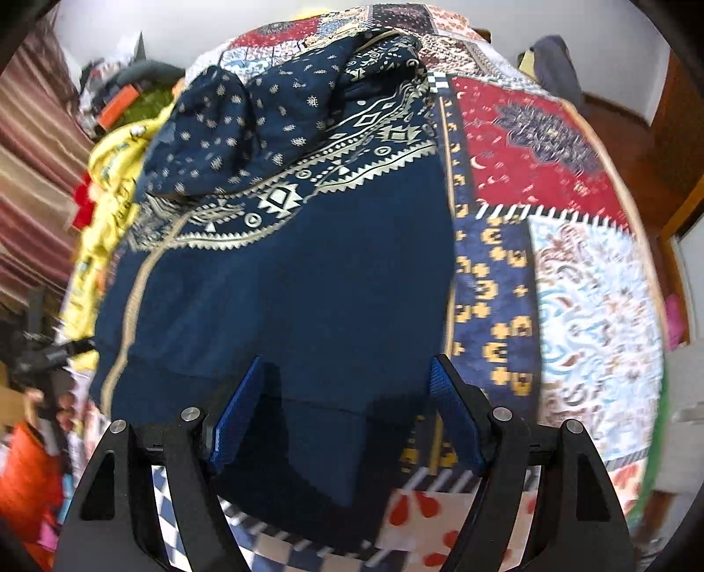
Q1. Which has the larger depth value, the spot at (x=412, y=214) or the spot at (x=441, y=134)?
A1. The spot at (x=441, y=134).

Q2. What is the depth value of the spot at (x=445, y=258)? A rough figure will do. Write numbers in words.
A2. One hundred thirty-five millimetres.

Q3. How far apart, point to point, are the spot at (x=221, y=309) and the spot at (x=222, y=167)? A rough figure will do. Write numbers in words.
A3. One hundred forty-one millimetres.

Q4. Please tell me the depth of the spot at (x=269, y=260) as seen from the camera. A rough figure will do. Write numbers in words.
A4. One hundred fifty-three millimetres.

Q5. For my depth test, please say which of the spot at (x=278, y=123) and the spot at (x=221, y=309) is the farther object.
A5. The spot at (x=278, y=123).

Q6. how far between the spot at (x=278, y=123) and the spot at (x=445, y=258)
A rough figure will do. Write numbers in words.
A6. One hundred eighty-eight millimetres.

